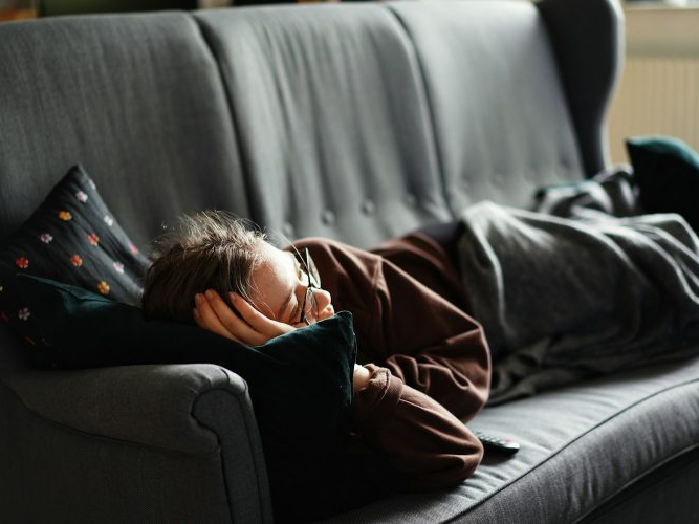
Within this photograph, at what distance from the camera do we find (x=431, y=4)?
2.52 meters

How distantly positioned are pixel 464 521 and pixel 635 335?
73 cm

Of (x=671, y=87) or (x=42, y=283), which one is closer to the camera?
(x=42, y=283)

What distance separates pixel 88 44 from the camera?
5.73 ft

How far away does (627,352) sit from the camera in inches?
72.6

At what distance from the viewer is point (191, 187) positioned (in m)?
1.84

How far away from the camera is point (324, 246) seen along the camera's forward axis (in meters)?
1.62

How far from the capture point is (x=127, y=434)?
3.92 feet

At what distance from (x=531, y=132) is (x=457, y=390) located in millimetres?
1320

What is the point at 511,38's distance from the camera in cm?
263

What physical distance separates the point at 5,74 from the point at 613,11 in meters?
1.70

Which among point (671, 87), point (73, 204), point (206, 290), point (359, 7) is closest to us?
point (206, 290)

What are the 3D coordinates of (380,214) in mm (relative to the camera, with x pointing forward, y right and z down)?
(2224, 72, -109)

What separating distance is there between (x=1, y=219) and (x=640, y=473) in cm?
109

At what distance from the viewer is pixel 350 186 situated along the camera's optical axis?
2.17 meters

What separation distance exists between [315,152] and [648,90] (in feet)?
5.95

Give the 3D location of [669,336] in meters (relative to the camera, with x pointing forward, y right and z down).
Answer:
(1.85, 0.60, 0.14)

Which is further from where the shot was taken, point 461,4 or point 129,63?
point 461,4

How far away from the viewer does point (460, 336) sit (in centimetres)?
158

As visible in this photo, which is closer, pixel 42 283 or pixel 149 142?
pixel 42 283

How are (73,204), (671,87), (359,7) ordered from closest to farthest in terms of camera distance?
(73,204) → (359,7) → (671,87)

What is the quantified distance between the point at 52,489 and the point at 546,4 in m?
2.02

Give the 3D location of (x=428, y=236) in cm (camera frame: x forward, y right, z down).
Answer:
(186, 15, -5)
